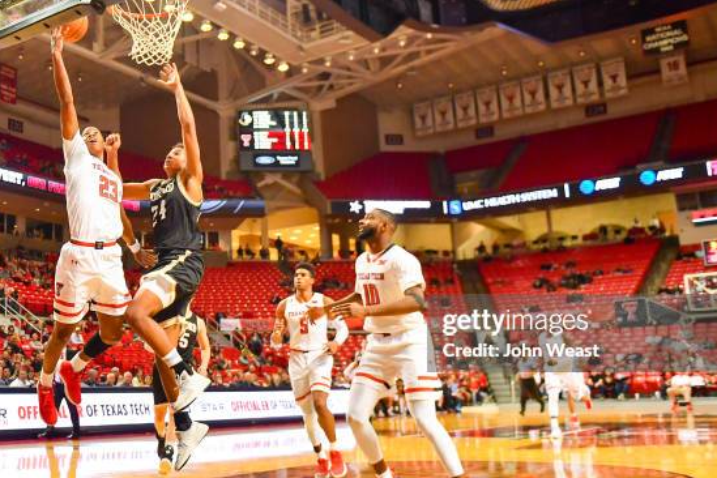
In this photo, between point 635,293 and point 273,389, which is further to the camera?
point 635,293

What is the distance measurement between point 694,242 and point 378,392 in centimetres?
3212

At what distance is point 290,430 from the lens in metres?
16.6

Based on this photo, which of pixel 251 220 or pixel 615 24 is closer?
pixel 615 24

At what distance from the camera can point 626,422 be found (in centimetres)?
1493

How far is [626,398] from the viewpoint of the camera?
23159 mm

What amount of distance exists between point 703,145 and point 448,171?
12.8 meters

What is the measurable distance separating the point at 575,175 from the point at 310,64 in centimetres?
1412

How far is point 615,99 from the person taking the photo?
126 feet

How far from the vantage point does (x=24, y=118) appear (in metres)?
32.1

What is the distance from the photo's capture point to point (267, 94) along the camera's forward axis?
3294 centimetres

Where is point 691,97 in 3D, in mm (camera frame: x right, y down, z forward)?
(16582, -7054, 36875)

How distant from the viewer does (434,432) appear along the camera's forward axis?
5.31 metres

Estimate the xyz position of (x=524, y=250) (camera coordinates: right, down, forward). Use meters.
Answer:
(8.61, 0.58, 38.35)

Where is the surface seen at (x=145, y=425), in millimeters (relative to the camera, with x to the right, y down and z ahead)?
(-4503, 3937, 15562)

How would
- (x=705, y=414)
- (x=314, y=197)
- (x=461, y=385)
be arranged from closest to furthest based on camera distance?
(x=705, y=414) < (x=461, y=385) < (x=314, y=197)

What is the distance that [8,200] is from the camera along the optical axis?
29372 millimetres

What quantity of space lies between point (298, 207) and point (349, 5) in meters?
14.1

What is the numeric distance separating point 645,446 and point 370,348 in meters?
5.94

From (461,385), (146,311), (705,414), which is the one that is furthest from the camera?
(461,385)

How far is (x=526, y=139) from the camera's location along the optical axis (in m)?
39.9

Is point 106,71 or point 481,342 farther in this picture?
point 106,71

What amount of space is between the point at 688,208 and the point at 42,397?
3396 centimetres
